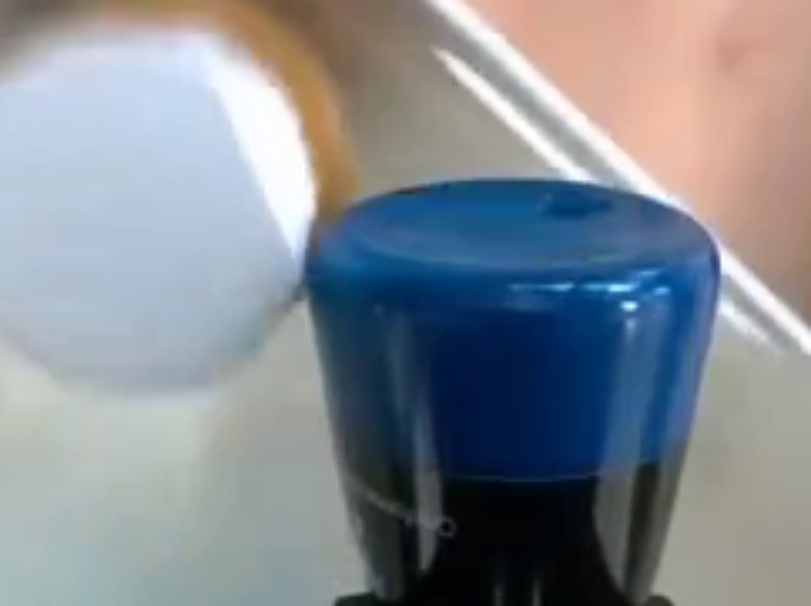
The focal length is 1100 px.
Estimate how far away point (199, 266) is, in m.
0.09
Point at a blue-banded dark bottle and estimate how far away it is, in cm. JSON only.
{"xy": [511, 292], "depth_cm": 7.5}
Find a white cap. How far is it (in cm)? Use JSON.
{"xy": [125, 192], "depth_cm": 8.4}
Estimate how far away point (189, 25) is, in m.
0.08
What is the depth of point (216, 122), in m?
0.08
